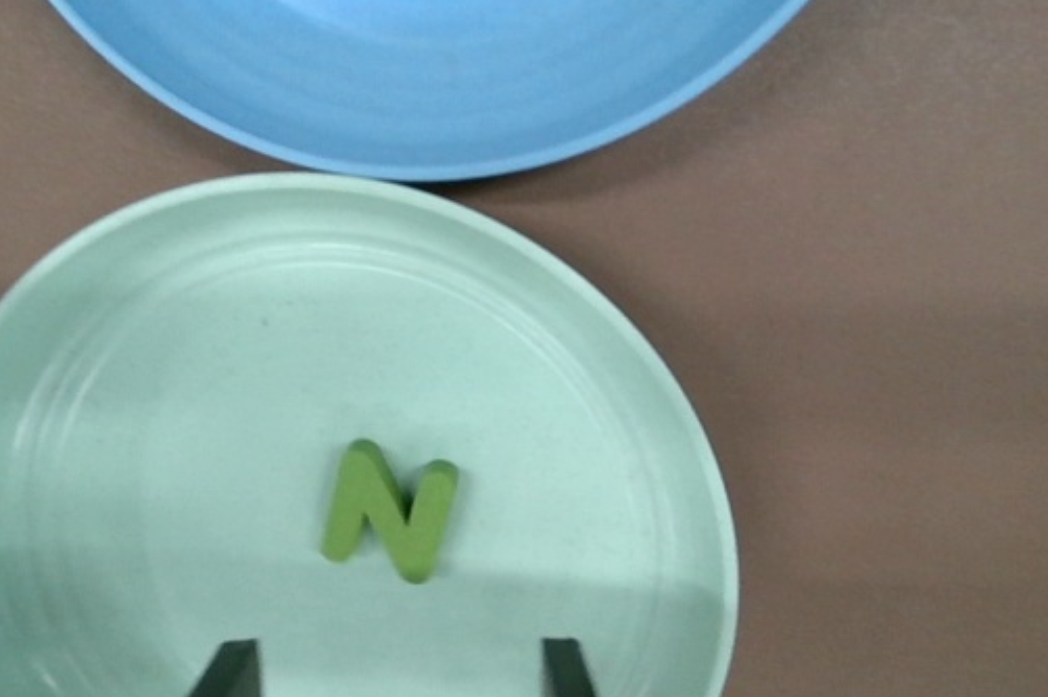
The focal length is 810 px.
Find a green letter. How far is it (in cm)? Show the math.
Position in the image: (368, 495)
Edges: (334, 496), (445, 526)
Size in pixels = √((445 - 334)² + (526 - 496)²) = 115 px
Physical size ≈ 2.8 cm
Distance = focal length · physical size / size in pixels = 810 · 2.8 / 115 = 19.7 cm
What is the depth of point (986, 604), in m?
0.206
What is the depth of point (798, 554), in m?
0.208
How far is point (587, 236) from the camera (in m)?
0.194
